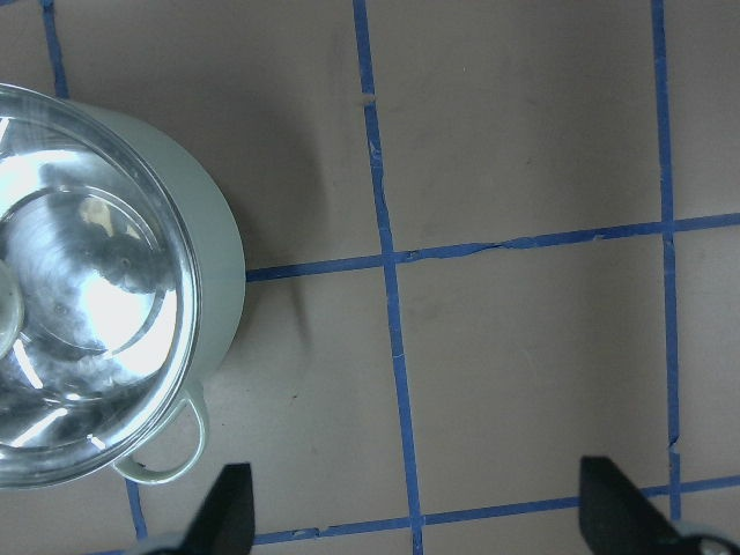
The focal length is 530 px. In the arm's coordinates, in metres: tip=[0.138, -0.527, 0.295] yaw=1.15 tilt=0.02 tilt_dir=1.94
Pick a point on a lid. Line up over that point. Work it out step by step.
Lid: at (98, 278)
Spot straight below the gripper: (383, 318)
Gap right in the picture: about -0.215 m
Gap up in the picture: about 0.042 m
Picture right, in the arm's axes = (cos(yaw), sin(yaw)) = (cos(1.15), sin(1.15)) = (0.408, 0.913)
Picture up, in the arm's axes = (-sin(yaw), cos(yaw)) = (-0.913, 0.408)
Move = gap right * picture right + gap up * picture up = -0.215 * (0.408, 0.913) + 0.042 * (-0.913, 0.408) = (-0.126, -0.179) m
New position = tip + move = (0.138, -0.527) + (-0.126, -0.179) = (0.012, -0.706) m
Distance to move = sqrt((-0.126)^2 + (-0.179)^2) = 0.219 m
Lined up before the move (within 0.02 m)? 0.219 >= 0.02, so no
